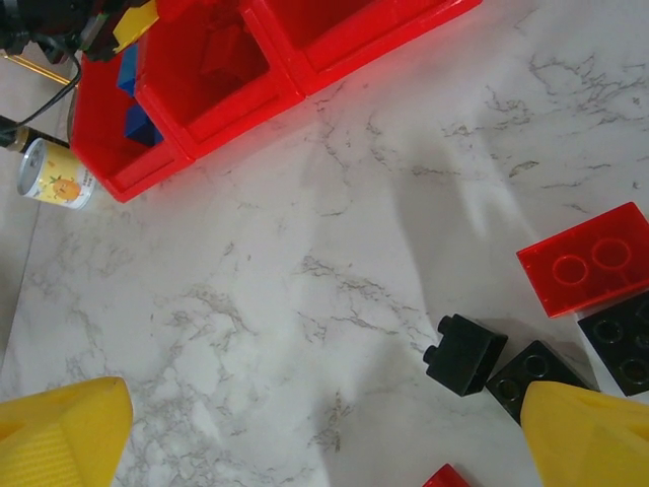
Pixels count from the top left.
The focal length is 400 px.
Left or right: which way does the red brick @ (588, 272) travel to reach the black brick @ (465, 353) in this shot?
left
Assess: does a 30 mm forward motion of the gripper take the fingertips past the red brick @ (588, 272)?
no
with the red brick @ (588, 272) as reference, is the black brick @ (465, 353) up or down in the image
down
